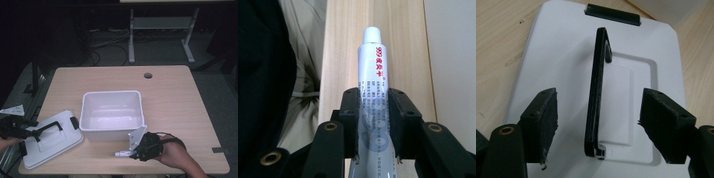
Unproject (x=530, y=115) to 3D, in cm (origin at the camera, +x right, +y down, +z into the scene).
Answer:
(-3.0, 1.2, 7.3)

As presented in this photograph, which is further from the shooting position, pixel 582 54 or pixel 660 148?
pixel 582 54

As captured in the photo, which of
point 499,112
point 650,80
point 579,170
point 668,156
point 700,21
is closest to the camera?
point 668,156

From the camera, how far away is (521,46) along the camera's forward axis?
18.7cm

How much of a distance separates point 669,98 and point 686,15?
0.18 meters

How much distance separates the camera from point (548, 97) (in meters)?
0.09

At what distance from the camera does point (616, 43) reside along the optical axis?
0.19 meters

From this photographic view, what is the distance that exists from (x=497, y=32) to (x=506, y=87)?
0.07 meters

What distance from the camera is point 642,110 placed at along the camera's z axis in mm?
105

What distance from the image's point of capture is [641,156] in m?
0.15

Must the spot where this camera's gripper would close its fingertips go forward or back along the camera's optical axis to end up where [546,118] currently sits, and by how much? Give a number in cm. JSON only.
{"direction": "back", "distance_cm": 3.2}

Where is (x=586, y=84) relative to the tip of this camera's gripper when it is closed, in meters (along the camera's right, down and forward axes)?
(-0.012, -0.012, 0.051)

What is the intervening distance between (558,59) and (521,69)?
38mm

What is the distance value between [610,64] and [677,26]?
0.13m

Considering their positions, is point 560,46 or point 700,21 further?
point 700,21

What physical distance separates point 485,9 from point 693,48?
0.952ft

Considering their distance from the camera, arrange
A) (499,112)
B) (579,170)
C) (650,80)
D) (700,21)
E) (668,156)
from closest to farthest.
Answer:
1. (668,156)
2. (579,170)
3. (499,112)
4. (650,80)
5. (700,21)

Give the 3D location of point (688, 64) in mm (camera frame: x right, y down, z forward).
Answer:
(131, -35, 233)

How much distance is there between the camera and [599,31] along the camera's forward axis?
13.7 centimetres

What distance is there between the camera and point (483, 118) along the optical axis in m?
0.15

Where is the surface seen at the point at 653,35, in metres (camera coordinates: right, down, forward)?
(0.071, -0.065, 0.202)

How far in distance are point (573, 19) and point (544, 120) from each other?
14.9cm

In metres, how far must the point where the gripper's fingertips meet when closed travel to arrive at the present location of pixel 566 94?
0.05

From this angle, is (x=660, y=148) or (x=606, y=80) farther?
(x=606, y=80)

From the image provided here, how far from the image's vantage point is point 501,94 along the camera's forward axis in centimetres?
16.3

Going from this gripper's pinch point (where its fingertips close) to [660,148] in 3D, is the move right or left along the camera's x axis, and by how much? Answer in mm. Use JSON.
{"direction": "right", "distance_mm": 31}

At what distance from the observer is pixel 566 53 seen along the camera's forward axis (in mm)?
172
